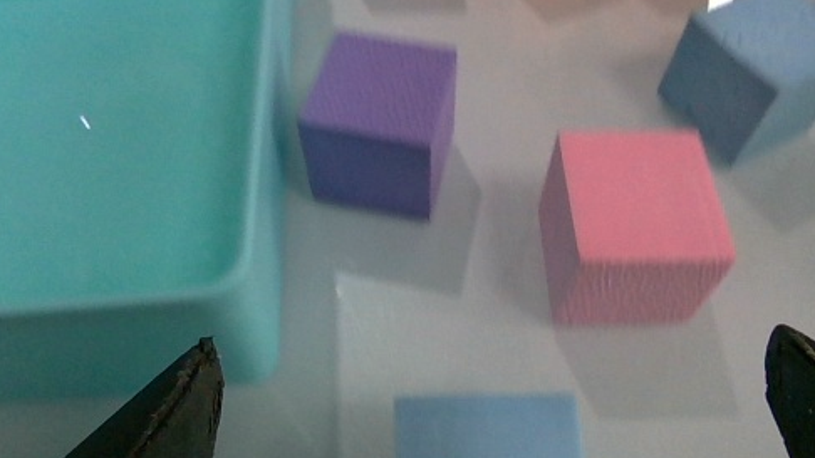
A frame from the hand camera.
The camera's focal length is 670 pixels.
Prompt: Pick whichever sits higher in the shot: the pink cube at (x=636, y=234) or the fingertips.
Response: The pink cube at (x=636, y=234).

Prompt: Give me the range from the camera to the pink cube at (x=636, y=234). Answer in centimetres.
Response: 25.0

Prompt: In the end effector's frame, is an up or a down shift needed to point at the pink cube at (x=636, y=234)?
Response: down

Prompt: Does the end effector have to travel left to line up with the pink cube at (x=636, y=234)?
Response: No.

